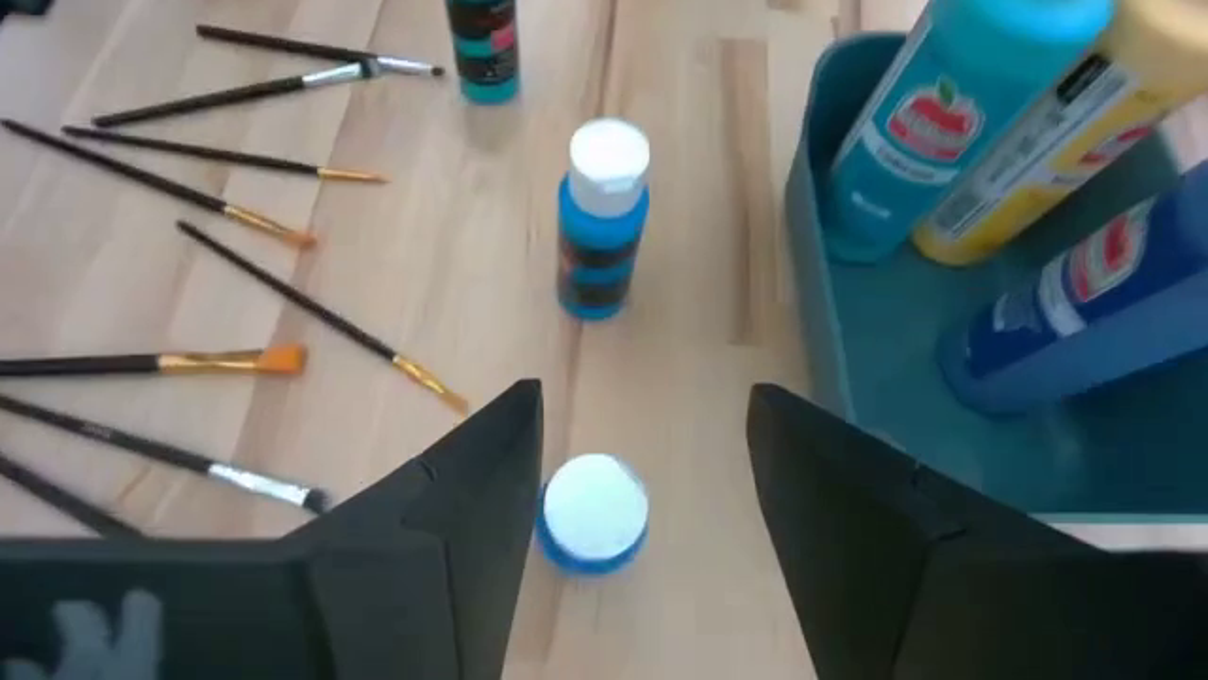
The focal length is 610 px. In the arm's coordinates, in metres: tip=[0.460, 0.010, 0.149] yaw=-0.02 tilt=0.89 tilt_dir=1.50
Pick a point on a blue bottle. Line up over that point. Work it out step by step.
Blue bottle: at (599, 510)
Going straight down, the gripper lands at: (627, 521)
Offset right in the picture ≈ -0.007 m
Offset up in the picture ≈ 0.003 m
Picture right, in the arm's axes = (cos(yaw), sin(yaw)) = (cos(-0.02), sin(-0.02)) = (1.000, -0.020)
Picture up, in the arm's axes = (-sin(yaw), cos(yaw)) = (0.020, 1.000)
Move = offset right × picture right + offset up × picture up = -0.007 × (1.000, -0.020) + 0.003 × (0.020, 1.000) = (-0.007, 0.003) m
New position = tip + move = (0.460, 0.010) + (-0.007, 0.003) = (0.453, 0.013) m
Length of the move = √((-0.007)² + 0.003²) = 0.008 m
Lined up before moving (within 0.02 m)? 0.008 < 0.02, so yes
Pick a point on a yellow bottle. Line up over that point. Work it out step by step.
Yellow bottle: at (1057, 159)
Going straight down, the gripper lands at: (627, 521)
Offset right in the picture ≈ 0.169 m
Offset up in the picture ≈ 0.139 m
Picture right, in the arm's axes = (cos(yaw), sin(yaw)) = (cos(-0.02), sin(-0.02)) = (1.000, -0.020)
Picture up, in the arm's axes = (-sin(yaw), cos(yaw)) = (0.020, 1.000)
Move = offset right × picture right + offset up × picture up = 0.169 × (1.000, -0.020) + 0.139 × (0.020, 1.000) = (0.172, 0.136) m
New position = tip + move = (0.460, 0.010) + (0.172, 0.136) = (0.632, 0.146) m
Length of the move = √(0.172² + 0.136²) = 0.219 m
Lined up before moving (within 0.02 m)? 0.219 ≥ 0.02, so no
